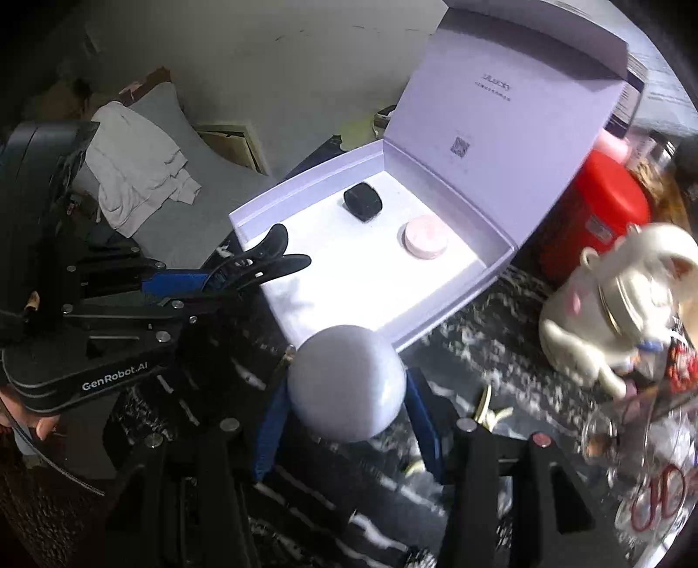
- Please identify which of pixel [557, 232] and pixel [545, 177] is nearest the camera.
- Pixel [545, 177].
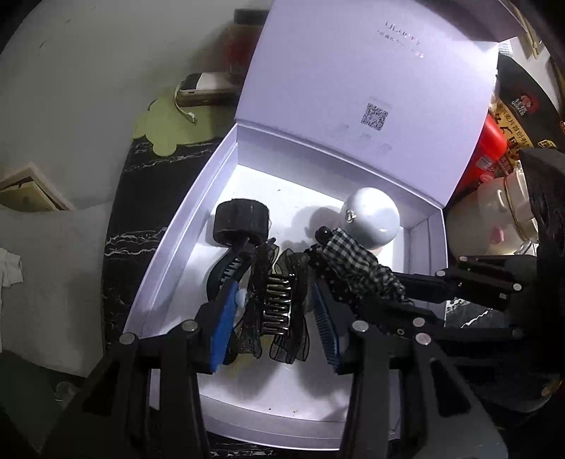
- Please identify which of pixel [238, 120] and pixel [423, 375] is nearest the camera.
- Pixel [423, 375].
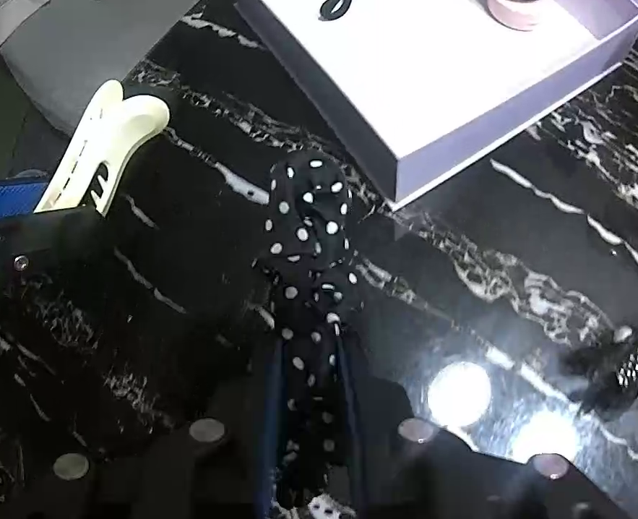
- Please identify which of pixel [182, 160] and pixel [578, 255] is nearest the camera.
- Pixel [578, 255].
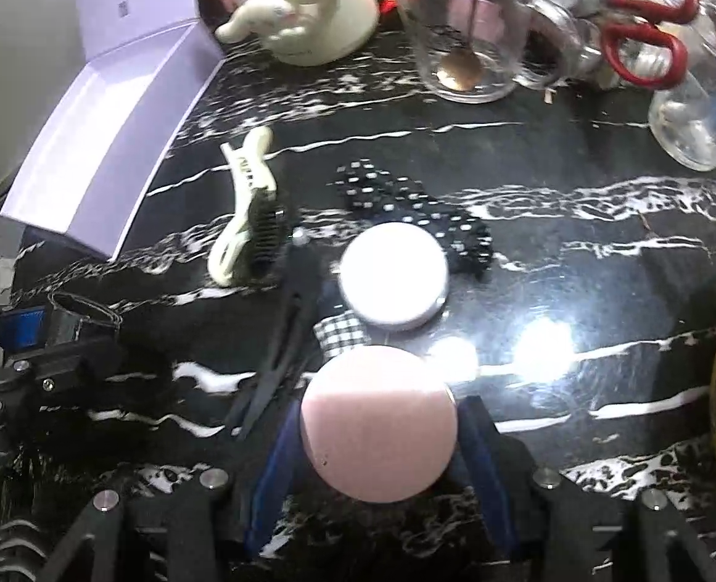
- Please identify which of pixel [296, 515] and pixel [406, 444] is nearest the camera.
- Pixel [406, 444].
